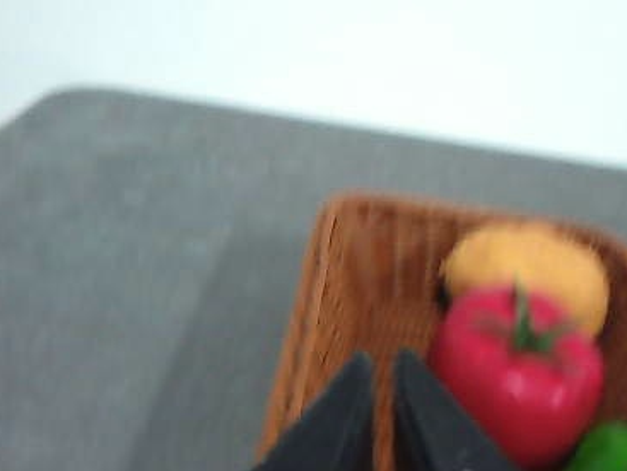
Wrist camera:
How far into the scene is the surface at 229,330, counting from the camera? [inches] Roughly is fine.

18 in

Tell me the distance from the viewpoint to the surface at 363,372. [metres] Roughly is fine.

0.11 m

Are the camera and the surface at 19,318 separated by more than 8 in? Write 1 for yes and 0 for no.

1

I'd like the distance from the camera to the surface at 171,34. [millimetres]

740 mm

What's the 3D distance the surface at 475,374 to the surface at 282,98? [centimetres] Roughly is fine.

49 cm

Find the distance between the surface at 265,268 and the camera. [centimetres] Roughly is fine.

51 cm

